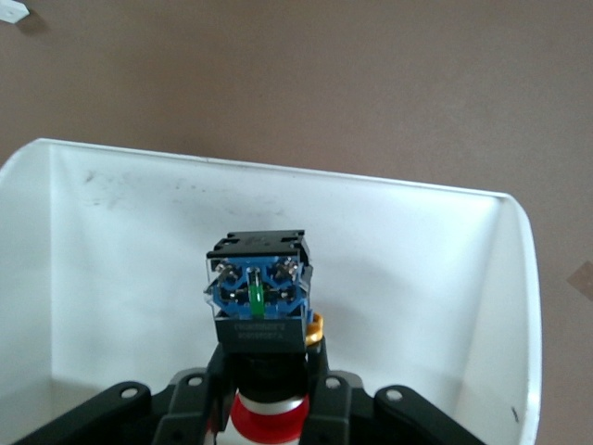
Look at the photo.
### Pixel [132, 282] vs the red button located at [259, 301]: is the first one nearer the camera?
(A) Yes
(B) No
B

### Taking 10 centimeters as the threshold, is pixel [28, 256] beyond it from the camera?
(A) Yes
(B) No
A

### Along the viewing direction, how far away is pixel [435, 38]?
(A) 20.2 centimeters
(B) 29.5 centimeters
B

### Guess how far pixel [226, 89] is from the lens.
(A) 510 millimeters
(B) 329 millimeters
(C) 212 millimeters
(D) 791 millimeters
B

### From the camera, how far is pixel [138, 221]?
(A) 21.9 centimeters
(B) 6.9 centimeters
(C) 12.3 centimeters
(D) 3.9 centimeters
A

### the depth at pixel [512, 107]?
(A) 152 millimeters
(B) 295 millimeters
B

